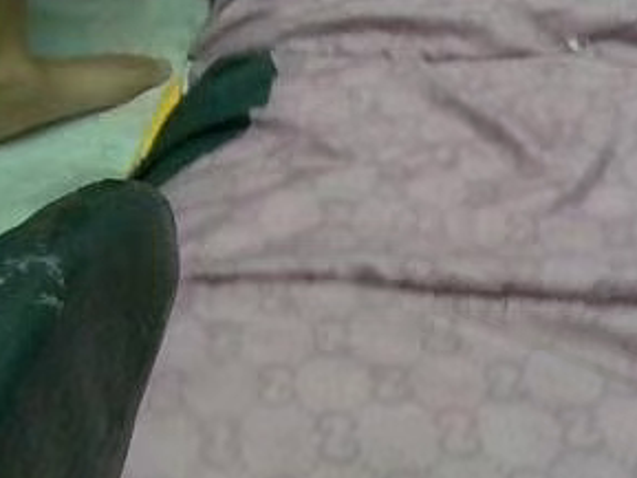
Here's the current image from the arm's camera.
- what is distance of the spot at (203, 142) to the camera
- 0.381 m
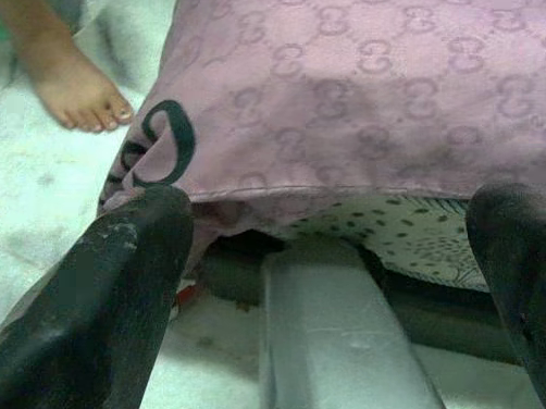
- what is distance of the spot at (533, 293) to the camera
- 0.073 m
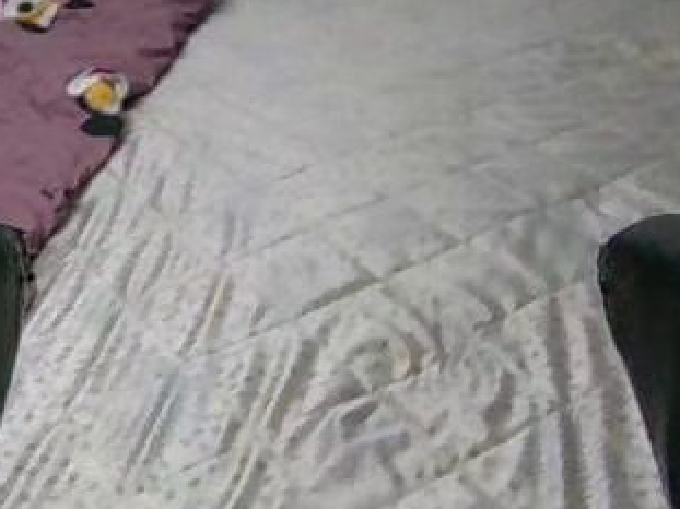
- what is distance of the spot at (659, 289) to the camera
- 0.096 m
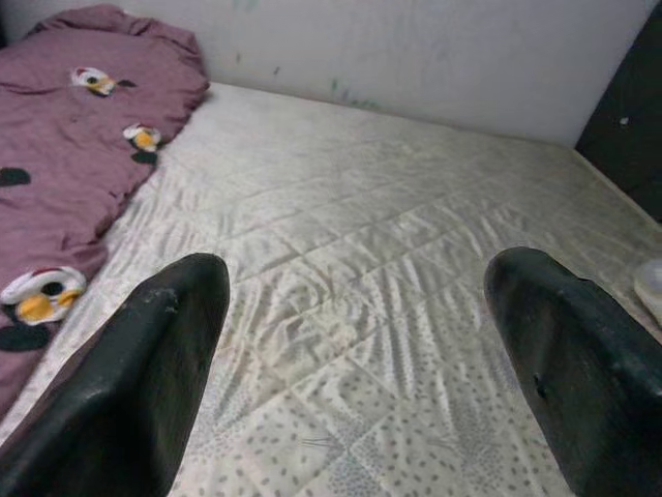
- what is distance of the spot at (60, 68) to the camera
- 1.012 m
